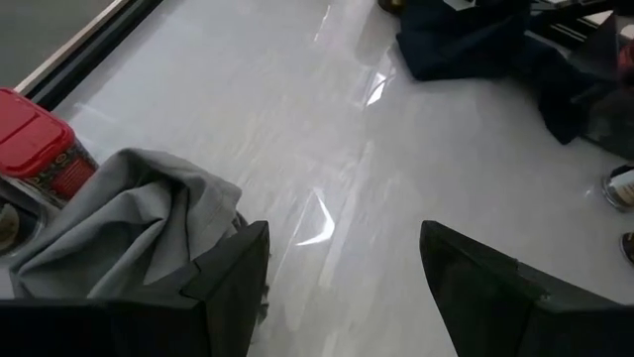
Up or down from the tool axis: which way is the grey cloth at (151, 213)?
Down.
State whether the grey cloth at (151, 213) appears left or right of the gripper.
Left.
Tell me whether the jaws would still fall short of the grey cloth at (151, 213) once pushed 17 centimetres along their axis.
Nope.
